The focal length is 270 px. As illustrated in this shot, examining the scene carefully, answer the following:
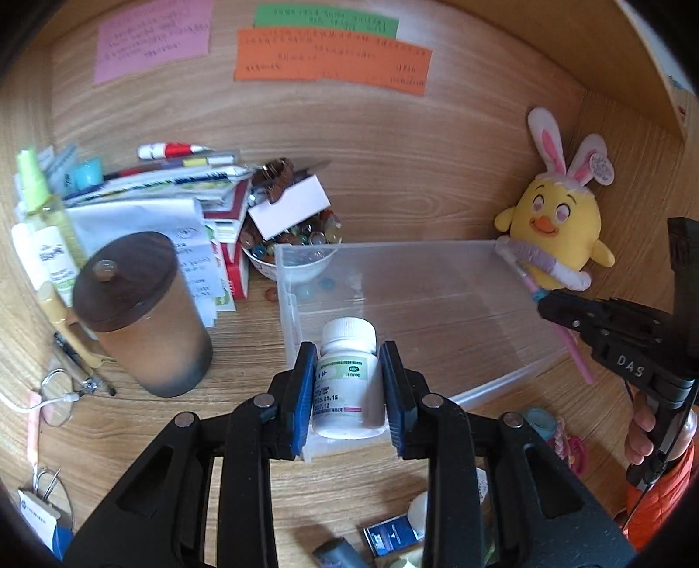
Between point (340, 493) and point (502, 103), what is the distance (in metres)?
0.47

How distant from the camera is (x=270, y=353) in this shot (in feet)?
0.77

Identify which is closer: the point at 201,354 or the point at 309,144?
the point at 201,354

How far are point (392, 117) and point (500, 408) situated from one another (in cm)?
33.4

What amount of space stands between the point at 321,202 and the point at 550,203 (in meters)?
0.32

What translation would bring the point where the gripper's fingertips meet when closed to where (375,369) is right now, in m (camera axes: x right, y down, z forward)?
(0.010, -0.001, -0.032)

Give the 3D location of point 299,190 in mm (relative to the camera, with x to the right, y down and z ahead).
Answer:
(-46, -84, 233)

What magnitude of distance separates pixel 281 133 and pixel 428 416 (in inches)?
11.36

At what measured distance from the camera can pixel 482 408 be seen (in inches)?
8.38

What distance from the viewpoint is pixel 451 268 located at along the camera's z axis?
297mm

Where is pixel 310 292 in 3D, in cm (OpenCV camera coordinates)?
(-4.0, 1.1, 27.6)

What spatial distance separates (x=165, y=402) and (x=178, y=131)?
0.889ft

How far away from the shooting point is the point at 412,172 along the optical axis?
0.32 meters

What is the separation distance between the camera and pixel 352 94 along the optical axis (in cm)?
23.8

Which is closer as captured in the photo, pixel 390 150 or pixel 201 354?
pixel 201 354

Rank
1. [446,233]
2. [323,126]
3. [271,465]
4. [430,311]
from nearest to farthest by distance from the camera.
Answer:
[271,465] → [323,126] → [430,311] → [446,233]

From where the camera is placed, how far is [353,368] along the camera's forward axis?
0.311ft

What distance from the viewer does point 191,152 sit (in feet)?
0.70

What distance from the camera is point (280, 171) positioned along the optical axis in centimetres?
23.8

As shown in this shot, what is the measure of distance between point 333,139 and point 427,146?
12.1 cm

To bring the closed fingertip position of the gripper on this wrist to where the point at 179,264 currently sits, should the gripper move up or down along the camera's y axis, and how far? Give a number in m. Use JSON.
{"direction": "up", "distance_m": 0.047}

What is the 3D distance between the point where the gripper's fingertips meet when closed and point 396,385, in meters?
0.05

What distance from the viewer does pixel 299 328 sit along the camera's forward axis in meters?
0.25

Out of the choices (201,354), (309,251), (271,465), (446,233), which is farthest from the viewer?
(446,233)

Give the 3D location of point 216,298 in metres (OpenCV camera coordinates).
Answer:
(-0.133, 0.016, 0.245)

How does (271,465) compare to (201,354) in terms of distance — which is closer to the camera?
(271,465)

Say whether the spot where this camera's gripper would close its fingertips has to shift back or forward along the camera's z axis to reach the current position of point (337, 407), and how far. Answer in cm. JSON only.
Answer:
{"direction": "back", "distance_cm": 4.5}
